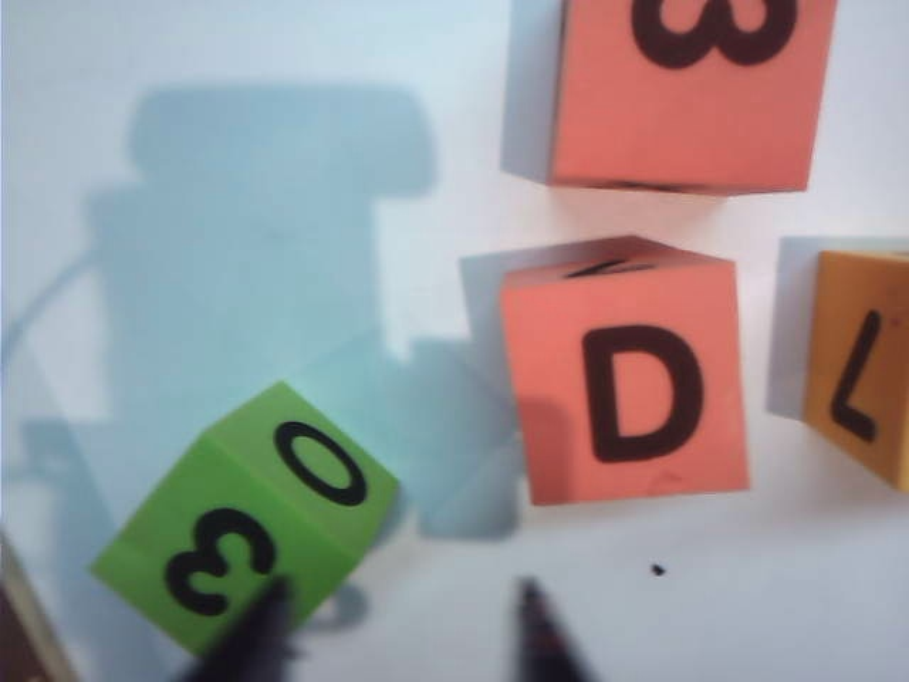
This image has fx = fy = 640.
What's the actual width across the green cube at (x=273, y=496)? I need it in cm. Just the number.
4.9
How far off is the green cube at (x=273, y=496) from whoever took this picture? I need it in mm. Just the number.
156
